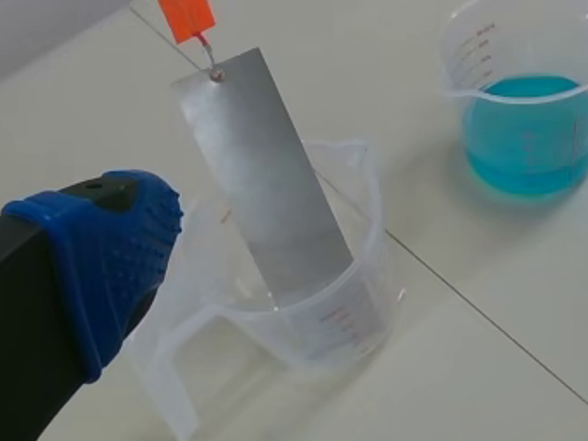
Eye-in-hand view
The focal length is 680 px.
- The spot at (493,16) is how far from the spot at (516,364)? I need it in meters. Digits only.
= 0.191
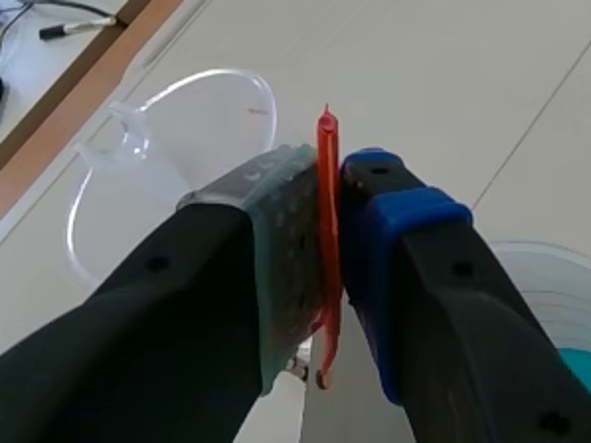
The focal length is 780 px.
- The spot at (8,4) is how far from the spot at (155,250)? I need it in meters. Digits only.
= 1.191
